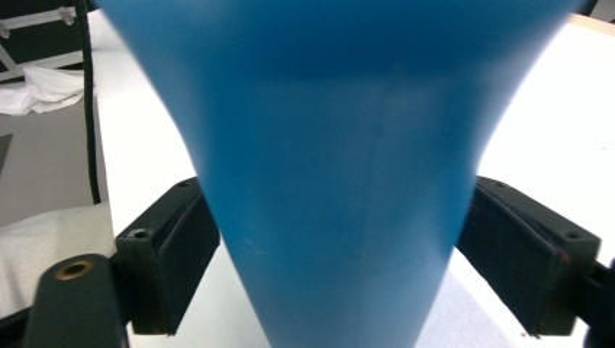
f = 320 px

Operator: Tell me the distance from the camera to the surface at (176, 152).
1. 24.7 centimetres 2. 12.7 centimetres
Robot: 1. 24.7 centimetres
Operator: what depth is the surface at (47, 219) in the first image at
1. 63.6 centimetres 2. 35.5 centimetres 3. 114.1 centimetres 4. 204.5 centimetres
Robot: 2. 35.5 centimetres
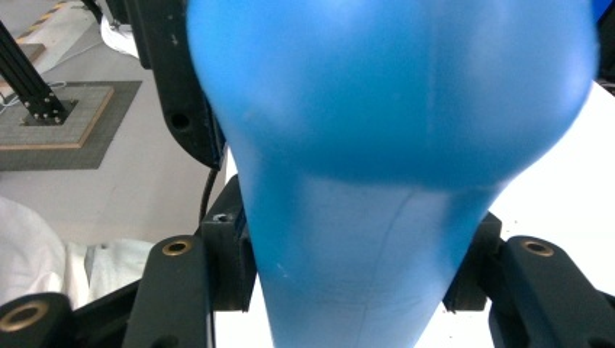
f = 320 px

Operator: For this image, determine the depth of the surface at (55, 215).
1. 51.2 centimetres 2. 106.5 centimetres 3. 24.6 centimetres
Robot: 2. 106.5 centimetres
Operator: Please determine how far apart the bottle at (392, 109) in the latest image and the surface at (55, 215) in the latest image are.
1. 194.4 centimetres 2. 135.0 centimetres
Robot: 2. 135.0 centimetres
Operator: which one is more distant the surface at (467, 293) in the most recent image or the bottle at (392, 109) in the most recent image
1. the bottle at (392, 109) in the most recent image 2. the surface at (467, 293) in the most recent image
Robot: 2. the surface at (467, 293) in the most recent image
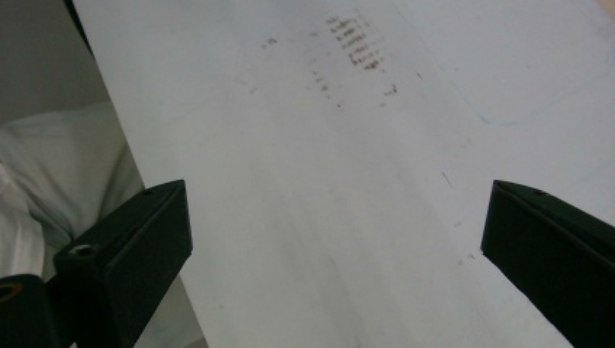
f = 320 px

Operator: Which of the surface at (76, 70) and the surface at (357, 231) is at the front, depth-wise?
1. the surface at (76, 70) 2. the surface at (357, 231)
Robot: 2. the surface at (357, 231)
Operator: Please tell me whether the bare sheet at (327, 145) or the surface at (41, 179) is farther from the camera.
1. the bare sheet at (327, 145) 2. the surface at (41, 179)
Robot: 2. the surface at (41, 179)
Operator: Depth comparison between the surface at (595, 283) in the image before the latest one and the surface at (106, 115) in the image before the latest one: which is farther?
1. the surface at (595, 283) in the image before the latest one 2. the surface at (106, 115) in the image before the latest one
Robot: 2. the surface at (106, 115) in the image before the latest one
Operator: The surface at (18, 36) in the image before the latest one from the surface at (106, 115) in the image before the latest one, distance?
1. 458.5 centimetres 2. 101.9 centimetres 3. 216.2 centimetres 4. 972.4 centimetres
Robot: 2. 101.9 centimetres
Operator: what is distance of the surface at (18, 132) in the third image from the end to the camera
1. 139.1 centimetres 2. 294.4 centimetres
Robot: 1. 139.1 centimetres
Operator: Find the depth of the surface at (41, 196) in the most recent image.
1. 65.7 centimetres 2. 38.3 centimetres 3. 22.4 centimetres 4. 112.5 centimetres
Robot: 2. 38.3 centimetres
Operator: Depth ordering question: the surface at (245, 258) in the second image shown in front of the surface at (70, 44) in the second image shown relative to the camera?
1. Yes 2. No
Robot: 1. Yes
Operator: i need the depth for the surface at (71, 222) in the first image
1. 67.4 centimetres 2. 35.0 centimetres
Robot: 2. 35.0 centimetres
